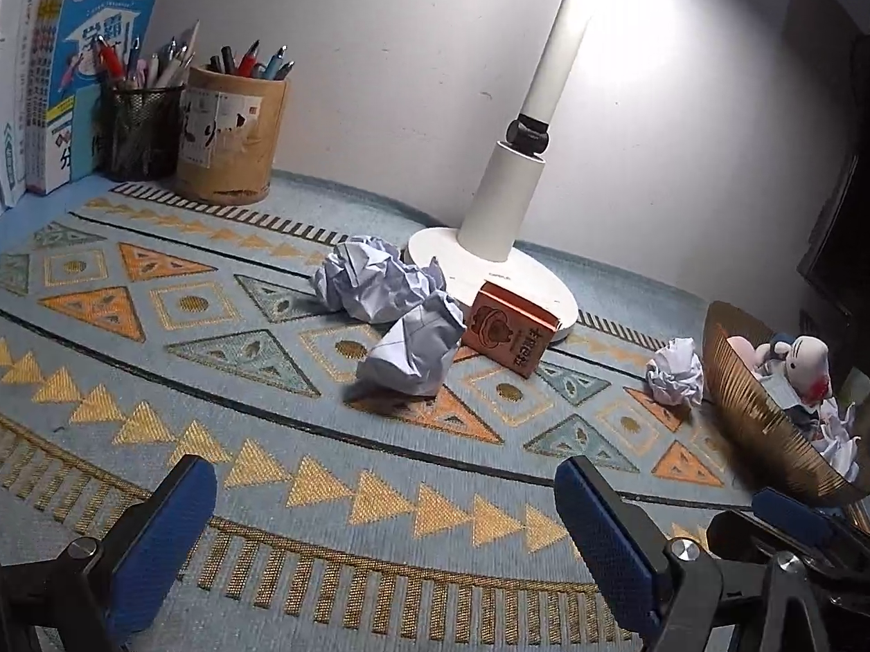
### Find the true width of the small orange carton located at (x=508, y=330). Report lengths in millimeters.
The physical width of the small orange carton located at (x=508, y=330) comes out to 54 mm.

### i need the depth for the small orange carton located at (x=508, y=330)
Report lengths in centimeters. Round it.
Relative to the camera, the small orange carton located at (x=508, y=330) sits at a depth of 26 cm.

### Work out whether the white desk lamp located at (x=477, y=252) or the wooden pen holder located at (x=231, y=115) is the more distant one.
When the white desk lamp located at (x=477, y=252) and the wooden pen holder located at (x=231, y=115) are compared by camera distance, the farther is the white desk lamp.

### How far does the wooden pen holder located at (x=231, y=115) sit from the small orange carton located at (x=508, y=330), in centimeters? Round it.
The small orange carton located at (x=508, y=330) and the wooden pen holder located at (x=231, y=115) sit about 28 cm from each other.

